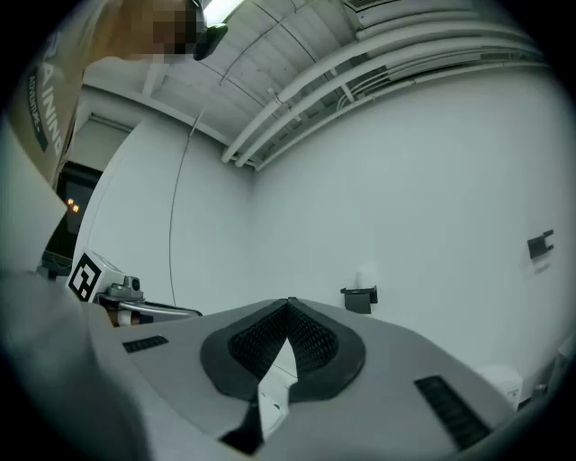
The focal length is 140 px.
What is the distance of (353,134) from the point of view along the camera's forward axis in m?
0.929

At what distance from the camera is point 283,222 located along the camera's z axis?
3.880 feet

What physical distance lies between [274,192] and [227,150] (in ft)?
2.394

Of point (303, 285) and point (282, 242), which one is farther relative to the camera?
point (282, 242)

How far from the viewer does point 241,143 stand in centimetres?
125.6

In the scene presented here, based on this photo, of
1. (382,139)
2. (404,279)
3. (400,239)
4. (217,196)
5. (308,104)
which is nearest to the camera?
(404,279)

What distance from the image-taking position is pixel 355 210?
79.8cm

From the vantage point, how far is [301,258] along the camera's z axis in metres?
0.972

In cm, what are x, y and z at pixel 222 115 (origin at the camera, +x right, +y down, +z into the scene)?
(-76.0, -130.0, 120.3)

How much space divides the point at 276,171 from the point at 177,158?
1058 millimetres

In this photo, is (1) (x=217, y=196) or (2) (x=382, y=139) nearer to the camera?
(2) (x=382, y=139)

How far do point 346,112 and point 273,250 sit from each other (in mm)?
1497

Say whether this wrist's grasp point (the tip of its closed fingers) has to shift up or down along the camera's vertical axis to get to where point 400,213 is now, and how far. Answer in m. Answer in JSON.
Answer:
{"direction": "up", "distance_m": 0.134}

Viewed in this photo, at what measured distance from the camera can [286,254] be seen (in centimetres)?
107.6

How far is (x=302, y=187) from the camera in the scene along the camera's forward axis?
114.2 cm

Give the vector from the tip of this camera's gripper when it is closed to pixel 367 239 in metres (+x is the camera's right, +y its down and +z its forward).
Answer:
(0.455, 0.011, 0.604)

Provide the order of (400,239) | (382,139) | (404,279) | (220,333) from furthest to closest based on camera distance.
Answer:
(382,139)
(400,239)
(404,279)
(220,333)

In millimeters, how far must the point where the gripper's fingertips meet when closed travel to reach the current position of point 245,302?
1315

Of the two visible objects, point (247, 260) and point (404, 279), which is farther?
point (247, 260)

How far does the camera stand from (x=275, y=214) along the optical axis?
1.280 metres

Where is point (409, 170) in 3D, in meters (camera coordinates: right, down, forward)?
(0.714, -0.346, 0.616)

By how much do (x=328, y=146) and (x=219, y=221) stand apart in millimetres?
1236

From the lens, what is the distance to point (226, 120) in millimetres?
1263

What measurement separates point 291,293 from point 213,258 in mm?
729

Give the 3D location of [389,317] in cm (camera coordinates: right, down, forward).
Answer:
(50.9, 45.1, 52.5)

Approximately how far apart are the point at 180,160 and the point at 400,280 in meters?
1.962

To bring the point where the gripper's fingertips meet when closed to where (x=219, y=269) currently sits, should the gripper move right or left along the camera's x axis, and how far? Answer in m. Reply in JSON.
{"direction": "left", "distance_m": 0.613}
